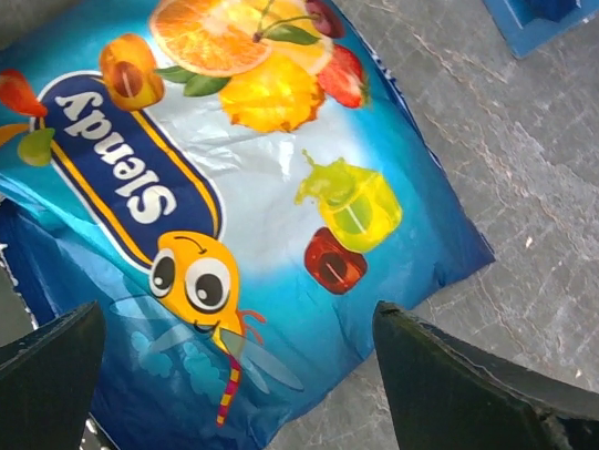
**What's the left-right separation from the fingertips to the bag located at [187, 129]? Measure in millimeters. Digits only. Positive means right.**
-18

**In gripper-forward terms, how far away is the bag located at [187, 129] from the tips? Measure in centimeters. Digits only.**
6.1

